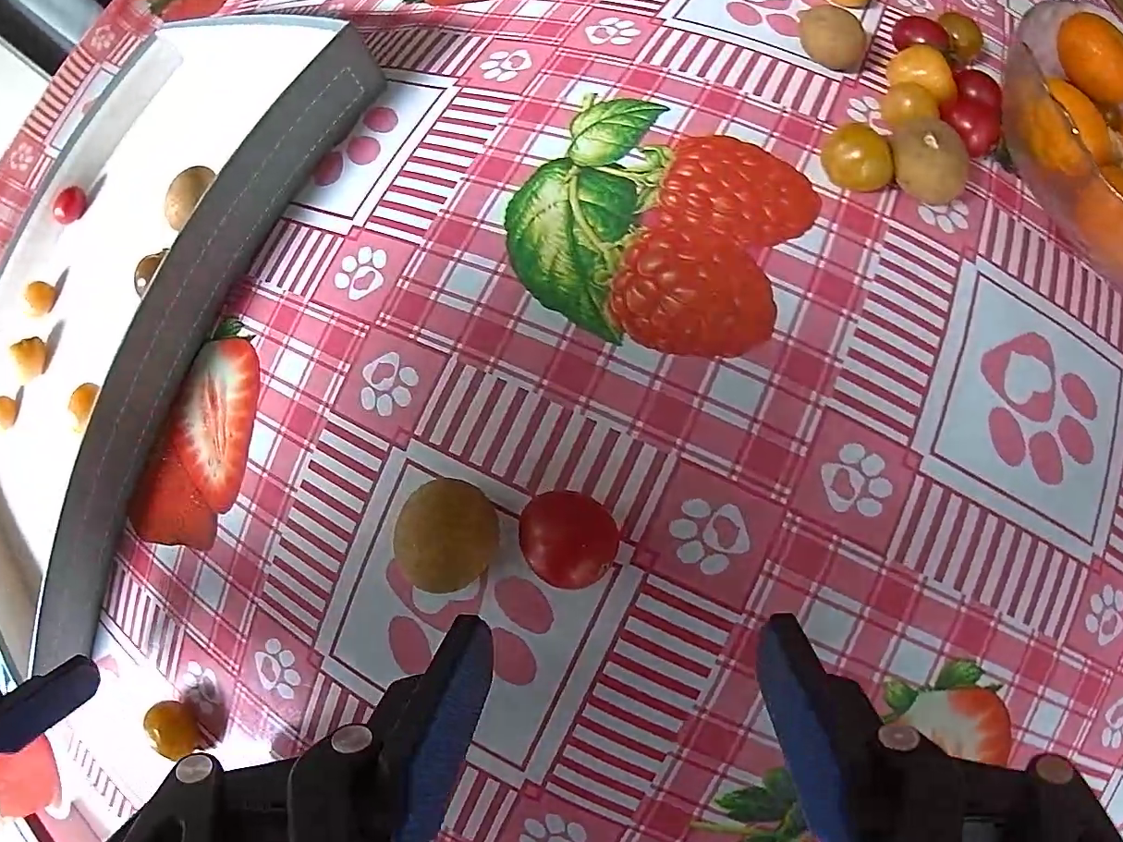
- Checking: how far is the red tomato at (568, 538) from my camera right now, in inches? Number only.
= 4.9
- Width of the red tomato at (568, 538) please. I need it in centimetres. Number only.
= 2.3
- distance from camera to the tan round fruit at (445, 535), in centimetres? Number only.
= 12.3
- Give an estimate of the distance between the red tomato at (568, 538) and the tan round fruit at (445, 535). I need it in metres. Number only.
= 0.028
